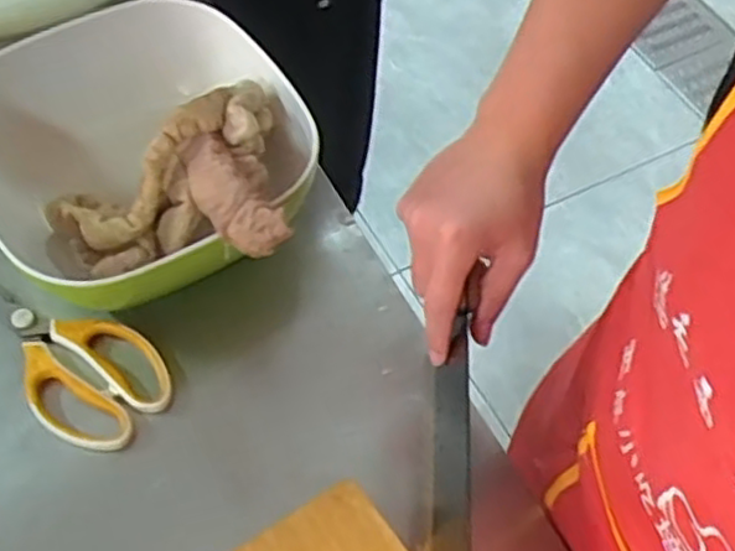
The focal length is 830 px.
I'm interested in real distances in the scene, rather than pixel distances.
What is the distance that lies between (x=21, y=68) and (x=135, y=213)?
168 millimetres

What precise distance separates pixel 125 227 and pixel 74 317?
85 mm

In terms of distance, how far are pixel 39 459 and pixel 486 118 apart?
381mm

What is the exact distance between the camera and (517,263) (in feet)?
1.688

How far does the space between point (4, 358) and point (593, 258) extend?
4.358 ft

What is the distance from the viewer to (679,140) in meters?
1.867

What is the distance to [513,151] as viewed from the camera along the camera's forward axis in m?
0.489

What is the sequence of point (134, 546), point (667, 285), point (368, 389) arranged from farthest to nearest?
point (368, 389), point (134, 546), point (667, 285)

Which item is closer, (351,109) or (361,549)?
(361,549)

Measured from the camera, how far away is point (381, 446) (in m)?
0.592

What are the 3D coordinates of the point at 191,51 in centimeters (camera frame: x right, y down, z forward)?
(-14.8, -18.8, 69.7)

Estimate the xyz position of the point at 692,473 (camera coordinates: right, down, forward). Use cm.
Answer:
(11.8, 7.3, 30.4)

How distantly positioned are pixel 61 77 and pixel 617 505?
530mm

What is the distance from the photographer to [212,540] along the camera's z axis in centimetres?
56.6

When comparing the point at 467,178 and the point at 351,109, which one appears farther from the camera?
the point at 351,109

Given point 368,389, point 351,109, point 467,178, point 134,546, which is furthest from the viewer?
point 351,109

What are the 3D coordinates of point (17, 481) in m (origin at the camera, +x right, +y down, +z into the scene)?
(-0.244, 0.144, 0.559)

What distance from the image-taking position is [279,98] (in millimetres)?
660

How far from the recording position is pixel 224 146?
0.599 meters

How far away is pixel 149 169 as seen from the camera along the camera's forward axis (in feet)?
1.952

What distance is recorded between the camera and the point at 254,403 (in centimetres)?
61.0

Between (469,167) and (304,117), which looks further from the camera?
(304,117)

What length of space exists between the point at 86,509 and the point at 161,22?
391 mm
